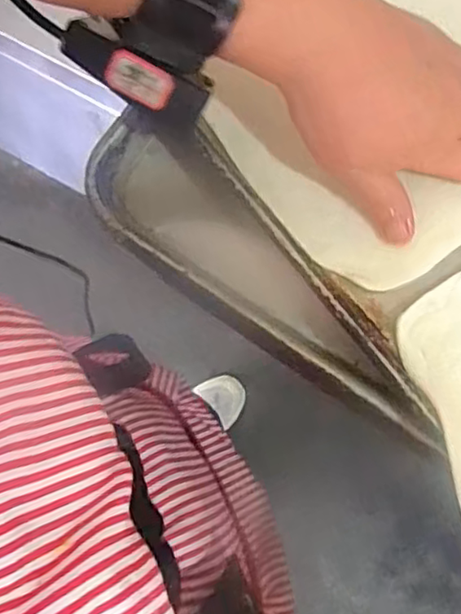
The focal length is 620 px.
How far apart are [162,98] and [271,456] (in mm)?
1065

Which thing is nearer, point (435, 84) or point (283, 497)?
point (435, 84)

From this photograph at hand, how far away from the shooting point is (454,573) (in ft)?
3.895

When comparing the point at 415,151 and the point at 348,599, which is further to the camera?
the point at 348,599

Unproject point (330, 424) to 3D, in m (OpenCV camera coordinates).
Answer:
(0.200, 0.223, 1.253)

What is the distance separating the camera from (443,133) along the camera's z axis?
0.287 meters

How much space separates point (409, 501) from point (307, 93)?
3.474 feet

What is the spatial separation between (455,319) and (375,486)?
3.125 feet

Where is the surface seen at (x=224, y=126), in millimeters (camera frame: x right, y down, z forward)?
(-3, -104, 347)

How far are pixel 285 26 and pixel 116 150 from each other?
0.489 ft

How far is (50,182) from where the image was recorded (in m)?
1.381

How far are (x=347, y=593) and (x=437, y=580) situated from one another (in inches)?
6.62

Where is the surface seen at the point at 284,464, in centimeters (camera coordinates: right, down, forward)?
(11.1, 29.7, 126.3)

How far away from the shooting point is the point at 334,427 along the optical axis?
1249 millimetres

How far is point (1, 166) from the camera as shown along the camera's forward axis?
53.27 inches

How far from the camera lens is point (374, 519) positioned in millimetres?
1192

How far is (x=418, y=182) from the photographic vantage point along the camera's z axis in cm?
32.5

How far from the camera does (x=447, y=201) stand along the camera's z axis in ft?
1.061

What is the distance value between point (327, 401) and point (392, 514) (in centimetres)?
23.0

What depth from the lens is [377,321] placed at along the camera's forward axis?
1.058 ft
